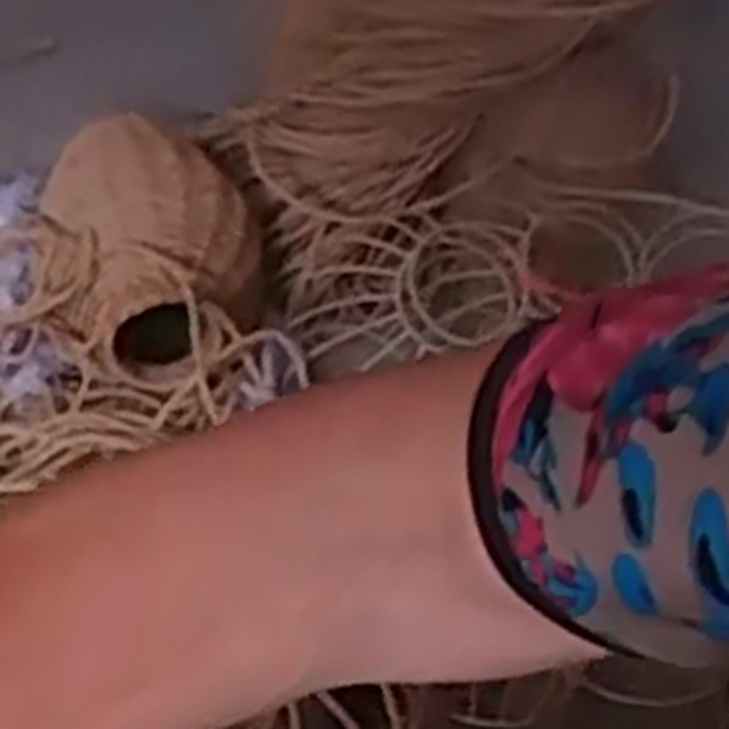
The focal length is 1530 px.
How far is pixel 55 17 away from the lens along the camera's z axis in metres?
1.451

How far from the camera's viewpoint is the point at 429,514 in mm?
367

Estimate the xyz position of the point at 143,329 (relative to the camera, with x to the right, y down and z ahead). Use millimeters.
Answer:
(-163, -26, 1121)

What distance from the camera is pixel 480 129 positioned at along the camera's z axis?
48.04 inches

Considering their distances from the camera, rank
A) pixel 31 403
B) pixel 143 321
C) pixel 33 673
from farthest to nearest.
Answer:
1. pixel 31 403
2. pixel 143 321
3. pixel 33 673

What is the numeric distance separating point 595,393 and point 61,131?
1260mm

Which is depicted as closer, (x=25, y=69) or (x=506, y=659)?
(x=506, y=659)

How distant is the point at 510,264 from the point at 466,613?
732mm

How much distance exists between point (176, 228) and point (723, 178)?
2.570ft

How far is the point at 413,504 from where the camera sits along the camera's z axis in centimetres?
36.7

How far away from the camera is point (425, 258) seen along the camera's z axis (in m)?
1.104

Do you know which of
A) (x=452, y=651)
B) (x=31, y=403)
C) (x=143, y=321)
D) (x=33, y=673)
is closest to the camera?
(x=33, y=673)

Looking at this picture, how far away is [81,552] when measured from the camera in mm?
354

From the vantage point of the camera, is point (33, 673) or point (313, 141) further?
point (313, 141)

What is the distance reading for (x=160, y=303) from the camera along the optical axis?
1.157 metres

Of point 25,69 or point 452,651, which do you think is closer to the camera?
point 452,651

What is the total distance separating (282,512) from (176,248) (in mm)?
813

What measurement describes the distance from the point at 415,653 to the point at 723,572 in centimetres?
10.0

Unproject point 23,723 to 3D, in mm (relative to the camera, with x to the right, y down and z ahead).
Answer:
(-80, 84, 351)

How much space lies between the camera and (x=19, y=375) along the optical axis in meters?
1.216

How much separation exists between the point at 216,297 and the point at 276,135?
182 millimetres

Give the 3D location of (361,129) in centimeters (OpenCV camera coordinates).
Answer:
(-0.3, -18.7, 123.4)

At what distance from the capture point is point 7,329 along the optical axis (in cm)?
118.8
